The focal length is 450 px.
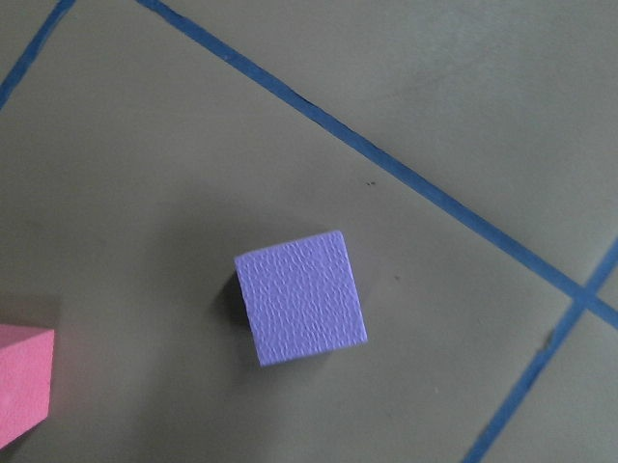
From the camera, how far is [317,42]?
0.988 ft

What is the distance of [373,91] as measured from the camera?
0.30 meters

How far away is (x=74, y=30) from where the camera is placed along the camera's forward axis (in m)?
0.30

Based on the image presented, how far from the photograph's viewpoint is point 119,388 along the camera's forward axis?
0.30m

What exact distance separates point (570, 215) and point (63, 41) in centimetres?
36.3

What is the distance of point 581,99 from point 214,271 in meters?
0.27

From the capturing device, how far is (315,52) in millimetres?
301

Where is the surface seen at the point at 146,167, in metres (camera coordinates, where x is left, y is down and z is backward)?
(0.111, -0.043, -0.304)

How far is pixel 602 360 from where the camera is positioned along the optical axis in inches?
11.65

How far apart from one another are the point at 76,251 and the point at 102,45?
142 mm

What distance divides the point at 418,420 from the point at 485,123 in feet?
0.67

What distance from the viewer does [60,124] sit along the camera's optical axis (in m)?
0.30

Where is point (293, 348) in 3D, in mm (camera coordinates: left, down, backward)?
(9, 63, -238)

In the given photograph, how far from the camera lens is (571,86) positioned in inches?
11.68

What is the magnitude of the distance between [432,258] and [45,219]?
0.26 m

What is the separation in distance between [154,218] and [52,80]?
0.12m

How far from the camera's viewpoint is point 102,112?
30.5 cm

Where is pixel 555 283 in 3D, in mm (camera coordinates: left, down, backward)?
(-163, 35, -297)
